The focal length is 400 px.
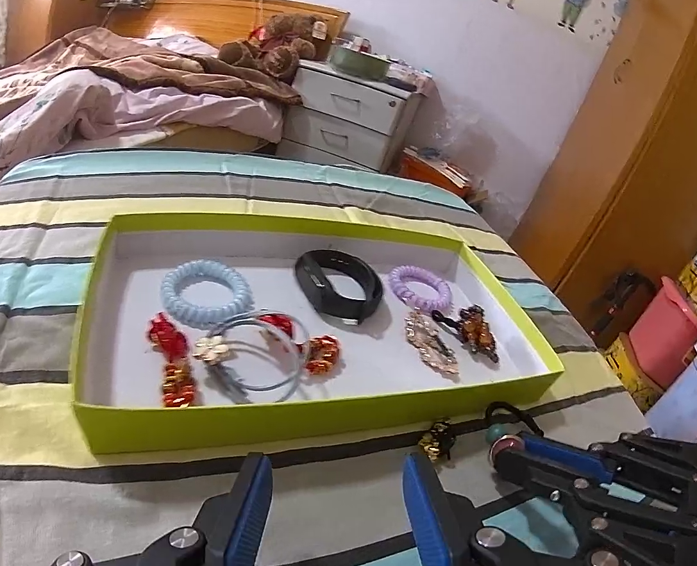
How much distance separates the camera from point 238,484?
0.296 feet

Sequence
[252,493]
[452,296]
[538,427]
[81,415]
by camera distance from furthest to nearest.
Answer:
[452,296], [538,427], [81,415], [252,493]

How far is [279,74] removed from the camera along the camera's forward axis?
1.245 meters

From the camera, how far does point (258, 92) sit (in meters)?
1.142

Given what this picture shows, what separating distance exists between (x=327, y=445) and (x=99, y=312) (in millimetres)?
138

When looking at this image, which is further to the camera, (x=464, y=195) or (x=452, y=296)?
(x=464, y=195)

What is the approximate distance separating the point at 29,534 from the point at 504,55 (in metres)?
1.875

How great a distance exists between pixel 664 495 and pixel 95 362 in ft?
0.968

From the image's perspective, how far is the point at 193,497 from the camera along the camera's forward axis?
132 millimetres

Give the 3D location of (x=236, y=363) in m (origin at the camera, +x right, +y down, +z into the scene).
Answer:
(-0.058, 0.040, 0.194)

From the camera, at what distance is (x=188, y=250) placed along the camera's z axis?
0.253m

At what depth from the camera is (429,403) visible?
0.186 metres

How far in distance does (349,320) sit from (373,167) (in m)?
1.195

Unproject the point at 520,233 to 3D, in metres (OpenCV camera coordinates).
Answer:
(0.740, -0.242, 1.597)

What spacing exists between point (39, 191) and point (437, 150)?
5.208ft

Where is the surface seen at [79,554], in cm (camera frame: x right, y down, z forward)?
(-5.9, 5.5, 5.4)

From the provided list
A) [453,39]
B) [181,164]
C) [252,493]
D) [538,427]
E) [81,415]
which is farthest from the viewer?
[453,39]

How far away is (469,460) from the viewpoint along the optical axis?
0.625 ft

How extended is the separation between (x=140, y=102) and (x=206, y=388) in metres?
0.915

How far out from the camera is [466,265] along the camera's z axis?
333 mm

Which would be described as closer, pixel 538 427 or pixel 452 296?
pixel 538 427

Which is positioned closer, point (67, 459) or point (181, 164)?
point (67, 459)

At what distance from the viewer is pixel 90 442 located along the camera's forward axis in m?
0.125
